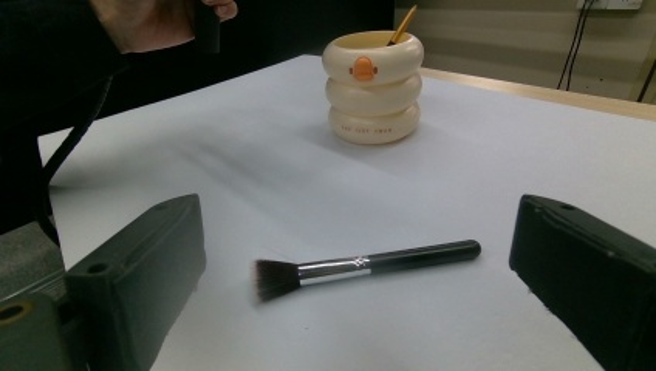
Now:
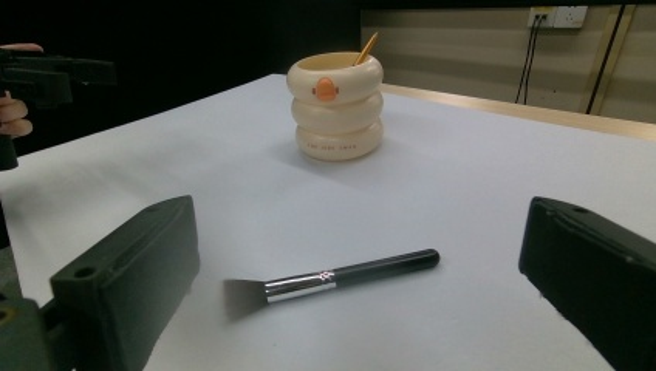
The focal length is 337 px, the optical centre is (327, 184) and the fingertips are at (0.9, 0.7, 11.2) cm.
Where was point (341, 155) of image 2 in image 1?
[375, 138]
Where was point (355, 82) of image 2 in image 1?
[394, 62]
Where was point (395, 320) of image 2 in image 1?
[432, 312]
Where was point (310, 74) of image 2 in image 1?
[347, 53]
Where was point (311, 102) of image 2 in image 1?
[347, 83]
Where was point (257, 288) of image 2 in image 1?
[290, 270]
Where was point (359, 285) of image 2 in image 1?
[394, 273]
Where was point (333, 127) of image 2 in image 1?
[368, 109]
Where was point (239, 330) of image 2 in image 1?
[269, 311]
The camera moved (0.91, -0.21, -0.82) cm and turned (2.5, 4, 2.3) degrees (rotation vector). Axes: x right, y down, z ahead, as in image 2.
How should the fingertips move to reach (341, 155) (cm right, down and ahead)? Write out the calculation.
In image 1: (375, 138)
Lens distortion: small
Corrected for the turn = (375, 138) rotated by (-2.5, -4, -2.3) degrees = (349, 152)
Disparity in x = 349 - 341 = 8 px, too small to triangulate
Depth by eye ≈ 36.0 cm
Right of the camera = (x - centre x) * depth / focal length = (341 - 327) * 36.0 / 337 = 1.5 cm
Down from the camera = (y - centre y) * depth / focal length = (155 - 184) * 36.0 / 337 = -3.1 cm
From the fingertips = (right, down, depth) - fingertips = (1.5, -3.1, 36.0) - (0.9, 0.7, 11.2) = (0.6, -3.8, 24.8) cm
Between the fingers? no
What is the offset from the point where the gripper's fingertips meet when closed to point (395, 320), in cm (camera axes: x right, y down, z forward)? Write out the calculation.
In image 1: (432, 312)
Lens distortion: small
Corrected for the turn = (432, 312) rotated by (-2.5, -4, -2.3) degrees = (414, 323)
Disparity in x = 414 - 395 = 19 px
Pixels from centre = 414 - 327 = 87 px
Depth = (focal length * move right - pixels from centre * move ahead) / disparity = (337 * 0.91 - 87 * (-0.82)) / 19 = (306.67 - (-71.34)) / 19 = 378.01 / 19 = 19.9 cm
Right of the camera = (x - centre x) * depth / focal length = (395 - 327) * 19.9 / 337 = 4.0 cm
Down from the camera = (y - centre y) * depth / focal length = (320 - 184) * 19.9 / 337 = 8.0 cm
From the fingertips = (right, down, depth) - fingertips = (4.0, 8.0, 19.9) - (0.9, 0.7, 11.2) = (3.1, 7.3, 8.7) cm
Between the fingers? no
